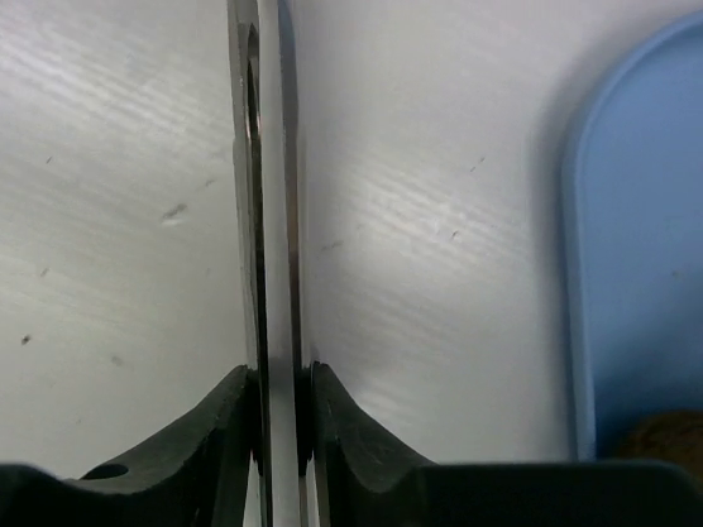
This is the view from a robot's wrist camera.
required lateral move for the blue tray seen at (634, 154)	right
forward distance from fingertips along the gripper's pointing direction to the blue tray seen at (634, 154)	4cm
